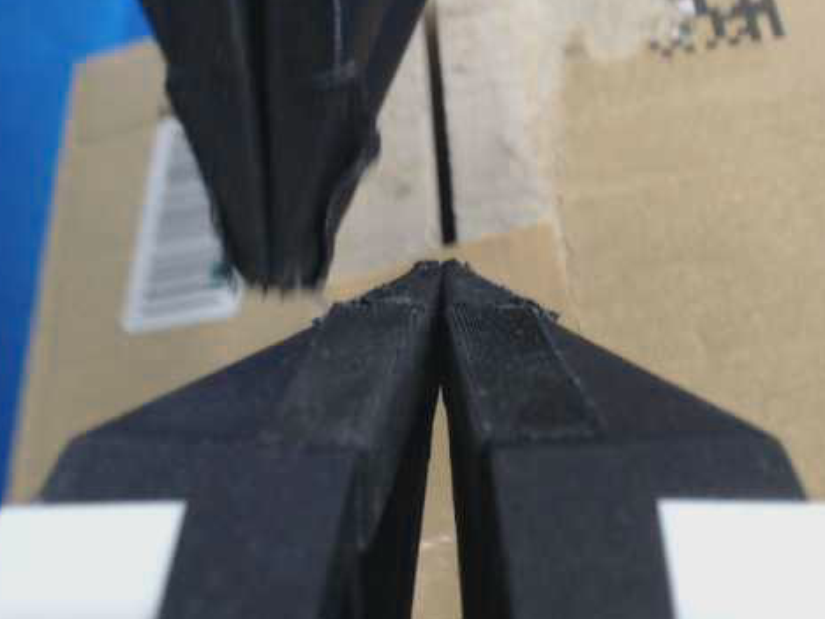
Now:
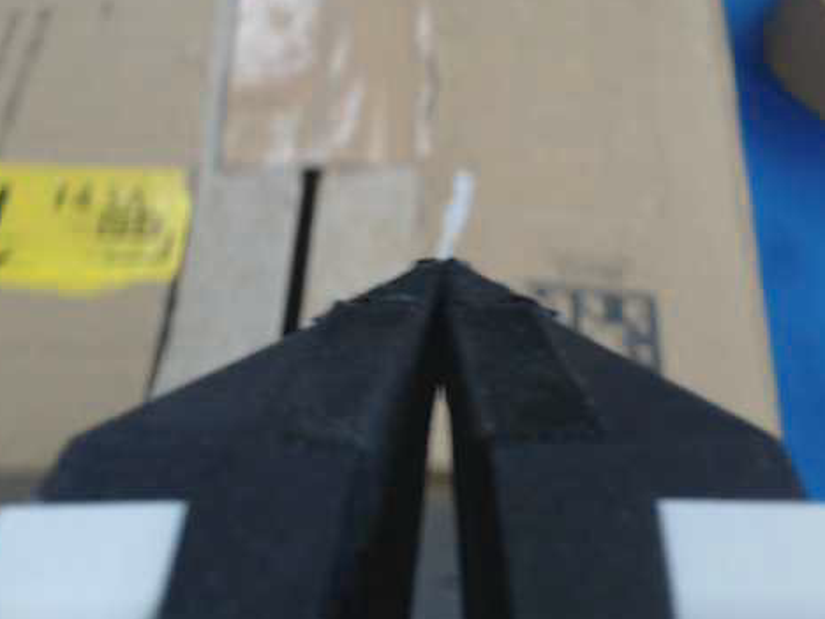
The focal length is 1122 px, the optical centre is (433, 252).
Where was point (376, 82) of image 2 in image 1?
hidden
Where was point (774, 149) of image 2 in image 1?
out of view
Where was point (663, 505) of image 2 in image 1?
on the gripper
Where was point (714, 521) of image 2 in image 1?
on the gripper
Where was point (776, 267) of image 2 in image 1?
out of view
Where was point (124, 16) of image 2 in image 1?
hidden
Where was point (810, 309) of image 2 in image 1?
out of view
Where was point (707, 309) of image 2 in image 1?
out of view
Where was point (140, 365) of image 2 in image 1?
out of view
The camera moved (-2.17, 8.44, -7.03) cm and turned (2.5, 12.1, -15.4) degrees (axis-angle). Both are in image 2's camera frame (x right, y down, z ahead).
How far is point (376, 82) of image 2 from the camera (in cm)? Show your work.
Same point in image 1: hidden, so can't triangulate
Estimated depth ≈ 26.2 cm
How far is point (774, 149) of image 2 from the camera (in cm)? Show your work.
Same point in image 1: out of view, so can't triangulate
Estimated depth ≈ 41.8 cm
